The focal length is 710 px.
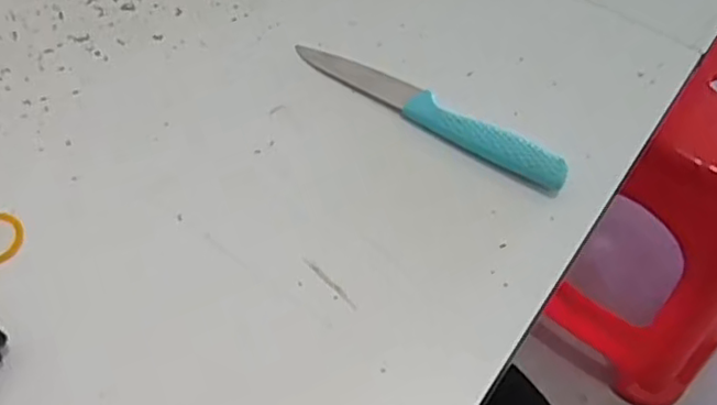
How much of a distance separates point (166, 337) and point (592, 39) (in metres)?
0.321

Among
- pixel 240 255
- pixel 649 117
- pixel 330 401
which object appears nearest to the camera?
pixel 330 401

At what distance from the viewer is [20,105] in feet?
1.406

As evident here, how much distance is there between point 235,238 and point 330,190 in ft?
0.185

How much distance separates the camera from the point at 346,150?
40.6 centimetres

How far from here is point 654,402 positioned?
109.9 centimetres

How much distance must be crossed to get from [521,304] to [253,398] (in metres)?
0.137

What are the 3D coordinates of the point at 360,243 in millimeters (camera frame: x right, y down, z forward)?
(1, 21, 373)

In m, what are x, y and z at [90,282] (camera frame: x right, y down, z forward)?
(-0.132, 0.039, 0.362)

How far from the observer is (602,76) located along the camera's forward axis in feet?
1.456

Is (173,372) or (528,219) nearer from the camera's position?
(173,372)

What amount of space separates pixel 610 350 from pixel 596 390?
7.7cm

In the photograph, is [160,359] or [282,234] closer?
[160,359]

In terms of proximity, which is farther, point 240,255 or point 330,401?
point 240,255

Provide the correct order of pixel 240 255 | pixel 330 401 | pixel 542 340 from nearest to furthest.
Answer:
pixel 330 401 < pixel 240 255 < pixel 542 340

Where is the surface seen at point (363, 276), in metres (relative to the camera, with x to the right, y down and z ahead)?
(0.003, 0.038, 0.362)

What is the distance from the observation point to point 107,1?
0.480 metres

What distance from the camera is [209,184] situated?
0.396 meters

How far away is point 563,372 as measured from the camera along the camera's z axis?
1109 mm

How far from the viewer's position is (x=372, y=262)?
366mm

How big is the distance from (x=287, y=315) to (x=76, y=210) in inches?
5.09

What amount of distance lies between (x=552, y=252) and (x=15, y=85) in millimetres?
328

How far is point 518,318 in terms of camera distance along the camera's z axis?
0.350 m
